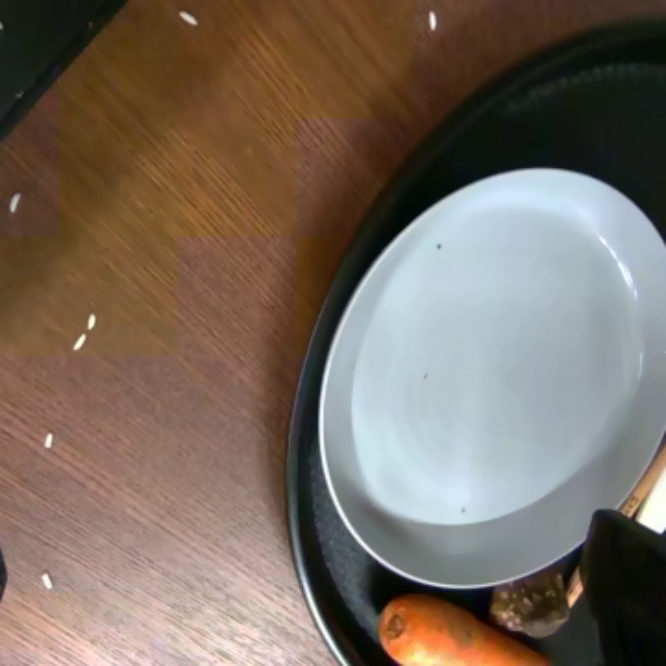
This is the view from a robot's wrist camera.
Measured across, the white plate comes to 7 inches.
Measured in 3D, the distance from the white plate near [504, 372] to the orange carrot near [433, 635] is 5 inches.
